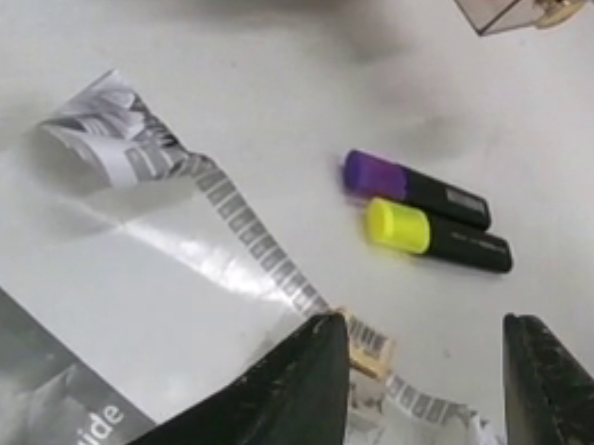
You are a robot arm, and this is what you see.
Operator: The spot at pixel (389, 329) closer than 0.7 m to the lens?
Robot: yes
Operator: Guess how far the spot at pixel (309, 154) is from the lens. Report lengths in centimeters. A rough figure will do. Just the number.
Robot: 49
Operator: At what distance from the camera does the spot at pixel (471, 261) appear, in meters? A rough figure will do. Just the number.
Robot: 0.51
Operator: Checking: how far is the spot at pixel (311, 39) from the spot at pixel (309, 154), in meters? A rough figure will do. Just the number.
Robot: 0.09
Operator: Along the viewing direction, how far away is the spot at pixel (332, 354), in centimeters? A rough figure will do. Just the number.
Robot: 14
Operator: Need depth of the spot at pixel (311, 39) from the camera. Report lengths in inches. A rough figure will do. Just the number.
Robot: 22
